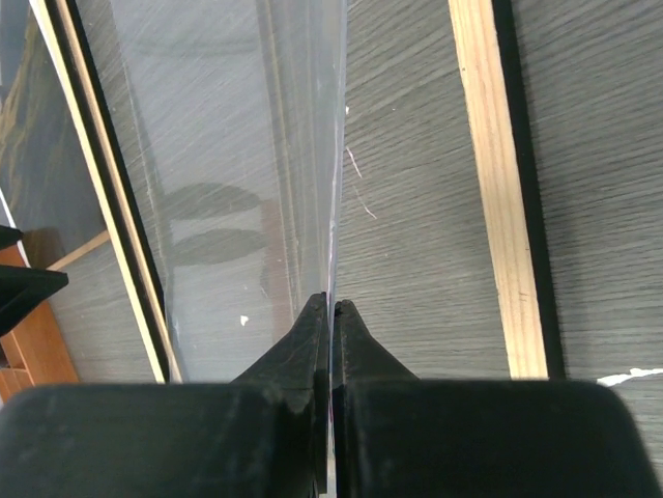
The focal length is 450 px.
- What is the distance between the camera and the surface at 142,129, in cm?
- 33.6 cm.
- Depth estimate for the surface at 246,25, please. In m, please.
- 0.242 m.
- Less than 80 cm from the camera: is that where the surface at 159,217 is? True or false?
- True.
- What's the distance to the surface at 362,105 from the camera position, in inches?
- 8.3 in.
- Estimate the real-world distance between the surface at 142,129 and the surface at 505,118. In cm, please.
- 27.2 cm.
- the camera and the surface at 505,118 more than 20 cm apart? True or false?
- False.
